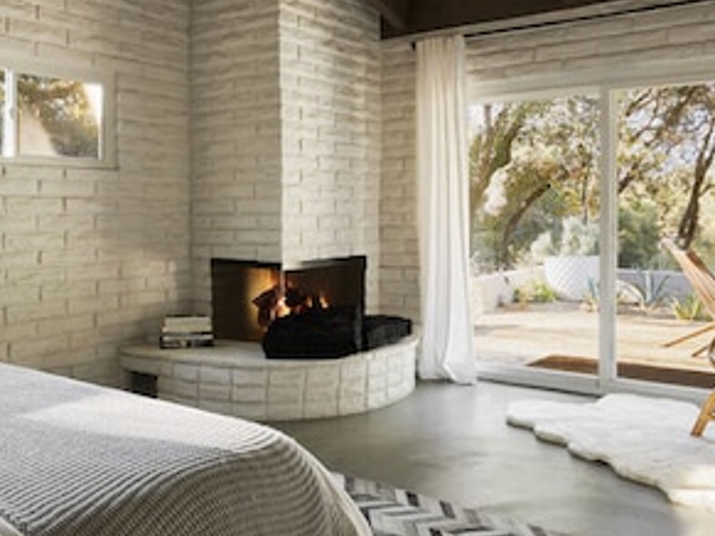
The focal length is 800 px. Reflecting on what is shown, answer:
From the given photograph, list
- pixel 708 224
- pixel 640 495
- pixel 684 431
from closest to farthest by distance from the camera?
pixel 640 495, pixel 684 431, pixel 708 224

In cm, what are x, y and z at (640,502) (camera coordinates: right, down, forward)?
(101, 84, 314)

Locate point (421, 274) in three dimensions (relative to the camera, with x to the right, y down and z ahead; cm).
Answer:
(39, 3, 517)

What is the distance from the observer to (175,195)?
467cm

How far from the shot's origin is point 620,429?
12.9 feet

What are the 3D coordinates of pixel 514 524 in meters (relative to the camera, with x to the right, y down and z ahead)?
(0.52, 0.86, 2.89)

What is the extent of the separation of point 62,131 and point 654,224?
10.9 ft

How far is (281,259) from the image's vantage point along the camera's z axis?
4424mm

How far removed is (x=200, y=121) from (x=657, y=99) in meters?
2.64

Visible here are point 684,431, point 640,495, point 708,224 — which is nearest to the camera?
point 640,495

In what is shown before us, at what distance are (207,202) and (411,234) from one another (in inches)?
54.5

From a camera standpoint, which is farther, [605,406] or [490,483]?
[605,406]

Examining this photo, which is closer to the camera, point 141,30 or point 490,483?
point 490,483

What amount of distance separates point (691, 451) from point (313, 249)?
7.02 feet

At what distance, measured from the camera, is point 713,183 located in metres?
4.64

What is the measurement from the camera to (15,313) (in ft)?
12.7

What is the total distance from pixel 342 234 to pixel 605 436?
190 centimetres

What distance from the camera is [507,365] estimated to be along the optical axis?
5234mm

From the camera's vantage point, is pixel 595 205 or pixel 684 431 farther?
pixel 595 205

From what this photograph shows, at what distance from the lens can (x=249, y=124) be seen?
14.7ft

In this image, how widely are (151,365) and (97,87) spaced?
1.53m

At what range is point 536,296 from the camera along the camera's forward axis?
5.16 metres

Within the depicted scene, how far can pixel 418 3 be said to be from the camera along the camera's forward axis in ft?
16.8
